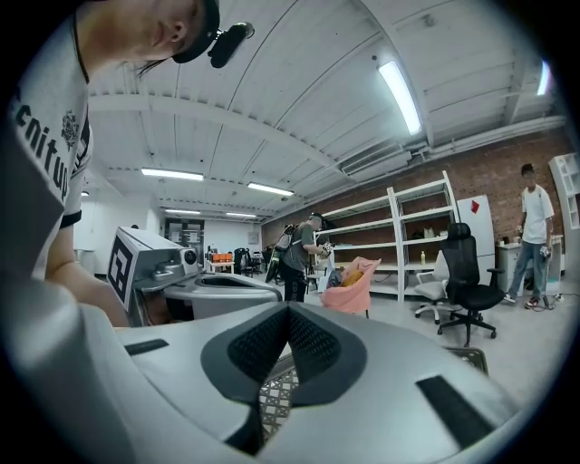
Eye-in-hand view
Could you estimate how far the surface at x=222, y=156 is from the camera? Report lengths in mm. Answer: about 2063 millimetres
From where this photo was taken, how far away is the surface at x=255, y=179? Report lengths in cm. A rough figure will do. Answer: about 300 centimetres
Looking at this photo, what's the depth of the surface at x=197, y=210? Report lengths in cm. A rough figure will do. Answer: about 373 centimetres
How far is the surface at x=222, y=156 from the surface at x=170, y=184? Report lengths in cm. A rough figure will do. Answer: about 173 centimetres
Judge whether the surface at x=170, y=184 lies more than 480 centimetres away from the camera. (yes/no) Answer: no
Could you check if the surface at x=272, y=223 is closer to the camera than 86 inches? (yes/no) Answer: no
